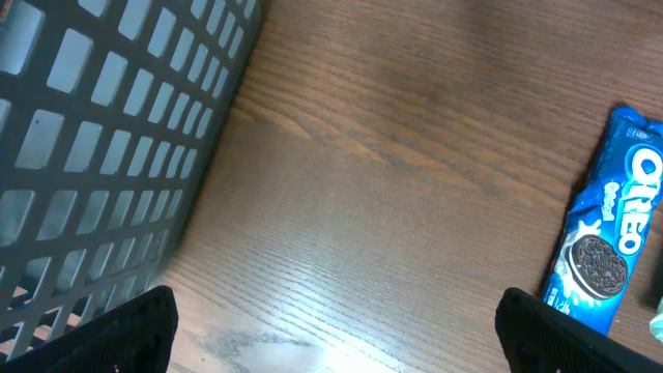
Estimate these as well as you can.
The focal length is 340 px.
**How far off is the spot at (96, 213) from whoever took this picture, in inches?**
8.2

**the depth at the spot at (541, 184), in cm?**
29.1

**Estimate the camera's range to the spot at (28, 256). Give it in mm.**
171

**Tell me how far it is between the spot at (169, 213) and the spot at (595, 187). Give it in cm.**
35.7

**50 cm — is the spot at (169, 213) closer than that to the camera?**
yes

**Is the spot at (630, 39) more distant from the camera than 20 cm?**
yes

